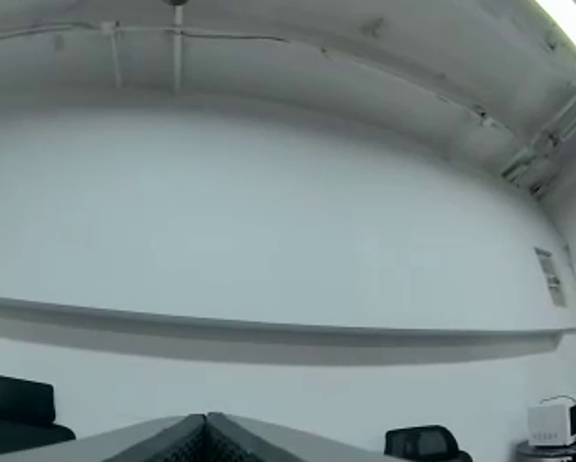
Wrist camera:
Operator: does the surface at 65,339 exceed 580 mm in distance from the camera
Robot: yes
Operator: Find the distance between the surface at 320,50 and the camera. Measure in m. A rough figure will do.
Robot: It's 1.76 m away.
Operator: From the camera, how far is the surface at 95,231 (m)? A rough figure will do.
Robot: Maybe 1.09 m.
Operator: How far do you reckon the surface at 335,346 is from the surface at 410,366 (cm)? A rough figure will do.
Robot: Close to 50 cm.
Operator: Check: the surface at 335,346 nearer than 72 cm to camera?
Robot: no
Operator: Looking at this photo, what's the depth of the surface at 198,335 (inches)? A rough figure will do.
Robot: I'd say 45 in.
